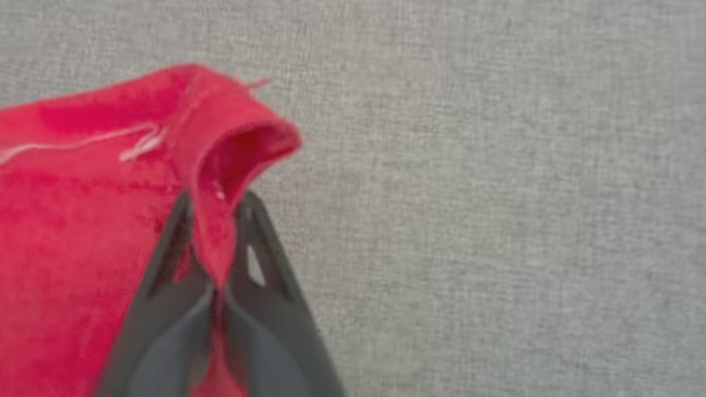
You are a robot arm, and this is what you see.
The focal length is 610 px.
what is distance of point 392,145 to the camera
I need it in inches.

8.0

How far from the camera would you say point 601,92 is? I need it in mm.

220

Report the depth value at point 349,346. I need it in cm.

19.1

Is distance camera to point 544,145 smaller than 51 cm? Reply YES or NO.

YES

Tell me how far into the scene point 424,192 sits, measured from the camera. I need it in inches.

8.0

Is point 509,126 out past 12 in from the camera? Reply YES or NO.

NO

